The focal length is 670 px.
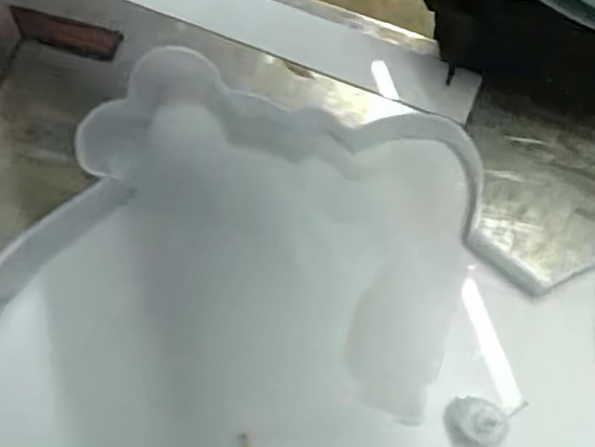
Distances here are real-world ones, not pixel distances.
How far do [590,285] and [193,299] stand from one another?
334 mm

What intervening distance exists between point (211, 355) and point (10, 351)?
401mm

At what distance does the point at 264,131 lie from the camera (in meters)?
0.630

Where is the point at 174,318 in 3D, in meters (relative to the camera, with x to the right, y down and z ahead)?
(-0.096, 0.076, 0.596)

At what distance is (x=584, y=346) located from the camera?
529mm

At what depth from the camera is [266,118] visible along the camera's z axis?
0.630 metres

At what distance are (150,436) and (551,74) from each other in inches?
18.13

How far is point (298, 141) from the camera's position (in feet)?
2.075

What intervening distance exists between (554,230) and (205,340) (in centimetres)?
30.8

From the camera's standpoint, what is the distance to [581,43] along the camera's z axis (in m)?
0.591

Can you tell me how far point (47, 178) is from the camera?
0.662 metres

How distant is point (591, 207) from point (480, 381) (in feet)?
0.582

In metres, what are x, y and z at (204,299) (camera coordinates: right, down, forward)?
(-0.073, 0.062, 0.604)

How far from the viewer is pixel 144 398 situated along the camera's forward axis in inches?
22.64

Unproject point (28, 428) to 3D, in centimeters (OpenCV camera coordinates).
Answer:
(-31.6, 24.5, 92.9)

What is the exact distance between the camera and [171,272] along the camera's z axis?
0.603m

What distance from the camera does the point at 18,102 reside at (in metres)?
0.665
